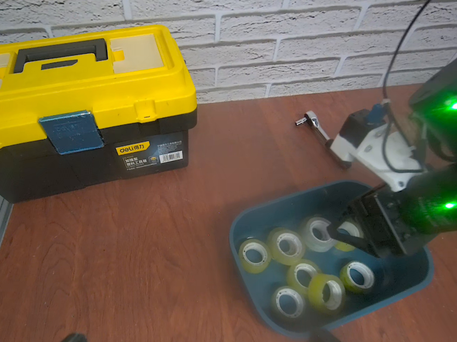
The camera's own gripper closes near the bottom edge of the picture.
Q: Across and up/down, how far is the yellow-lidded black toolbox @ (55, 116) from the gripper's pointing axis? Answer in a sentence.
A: To center the yellow-lidded black toolbox @ (55, 116) on the tool axis, the gripper moves 19.1 centimetres to the left and 4.5 centimetres up.
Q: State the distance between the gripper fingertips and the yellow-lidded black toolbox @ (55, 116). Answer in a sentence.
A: The yellow-lidded black toolbox @ (55, 116) sits 33.1 centimetres from the gripper's fingertips.
